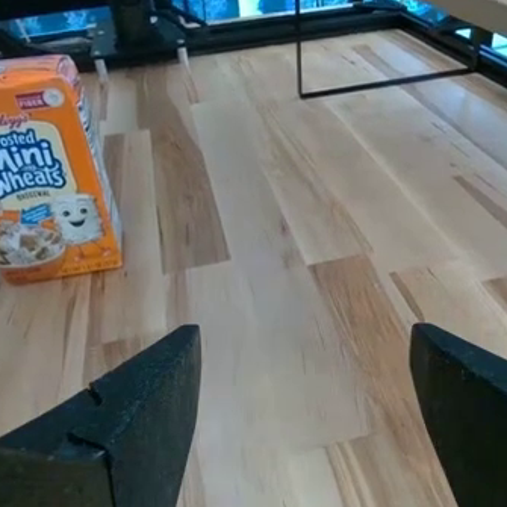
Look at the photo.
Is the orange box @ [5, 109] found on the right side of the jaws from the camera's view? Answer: No
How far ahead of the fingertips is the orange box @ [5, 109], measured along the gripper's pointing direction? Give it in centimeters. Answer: 16.0
